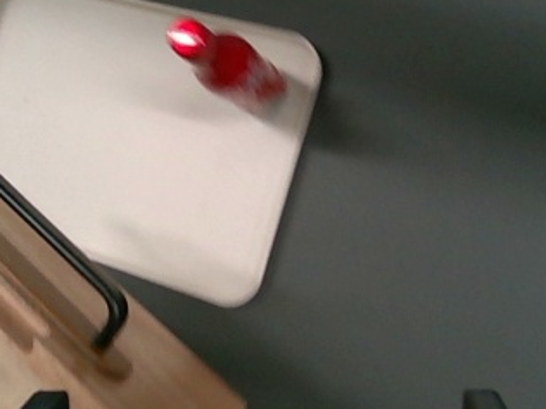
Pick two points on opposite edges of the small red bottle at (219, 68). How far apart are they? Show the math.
Real size ≈ 5.0 cm
Opposite edges: (204, 85), (245, 40)
Apparent size = √((245 − 204)² + (85 − 40)²) = 61 px
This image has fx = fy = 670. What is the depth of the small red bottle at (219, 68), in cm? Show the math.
Distance = focal length × real size ÷ apparent size = 670 × 5.0 ÷ 61 = 54.9 cm
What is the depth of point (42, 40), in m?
0.715
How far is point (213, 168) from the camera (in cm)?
66.3
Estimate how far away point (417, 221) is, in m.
0.618
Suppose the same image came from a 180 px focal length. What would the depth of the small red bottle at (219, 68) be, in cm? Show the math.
Distance = focal length × real size ÷ apparent size = 180 × 5.0 ÷ 61 = 14.8 cm
